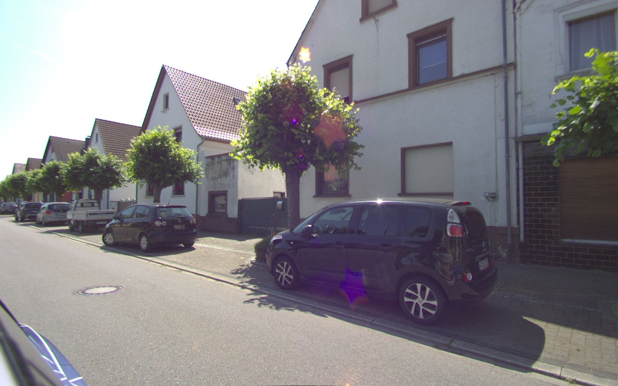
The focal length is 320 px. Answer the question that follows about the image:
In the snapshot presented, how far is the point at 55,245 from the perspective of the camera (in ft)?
39.4

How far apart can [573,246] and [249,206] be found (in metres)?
11.9

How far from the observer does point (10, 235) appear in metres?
15.8

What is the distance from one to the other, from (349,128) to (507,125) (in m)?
4.04

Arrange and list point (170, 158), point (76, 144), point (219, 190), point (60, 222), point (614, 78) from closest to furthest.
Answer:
point (614, 78) < point (170, 158) < point (219, 190) < point (60, 222) < point (76, 144)

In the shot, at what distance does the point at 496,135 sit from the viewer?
8418 mm

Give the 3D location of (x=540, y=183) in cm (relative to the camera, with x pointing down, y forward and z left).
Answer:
(-19, 781, -576)

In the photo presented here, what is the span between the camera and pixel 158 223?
1018cm

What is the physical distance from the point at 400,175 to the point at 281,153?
401 cm

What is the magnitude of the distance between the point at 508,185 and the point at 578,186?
4.53ft

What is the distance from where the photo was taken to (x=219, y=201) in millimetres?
17155

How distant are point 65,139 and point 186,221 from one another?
46.8 meters

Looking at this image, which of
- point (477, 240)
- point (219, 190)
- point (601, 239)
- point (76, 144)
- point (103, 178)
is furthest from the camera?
point (76, 144)

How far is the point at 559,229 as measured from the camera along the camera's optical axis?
24.7 ft

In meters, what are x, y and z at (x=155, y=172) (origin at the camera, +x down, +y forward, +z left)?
(-0.82, 14.11, 6.52)

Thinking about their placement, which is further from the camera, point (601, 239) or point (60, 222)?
point (60, 222)

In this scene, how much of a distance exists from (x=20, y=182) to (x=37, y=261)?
129ft

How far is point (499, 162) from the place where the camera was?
8.35 m

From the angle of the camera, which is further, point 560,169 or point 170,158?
point 170,158

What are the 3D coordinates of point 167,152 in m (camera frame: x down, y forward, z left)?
(-1.74, 14.70, 6.27)

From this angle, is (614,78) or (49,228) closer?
(614,78)

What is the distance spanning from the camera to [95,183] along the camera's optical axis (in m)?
19.9

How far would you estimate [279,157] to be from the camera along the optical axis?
29.0 ft
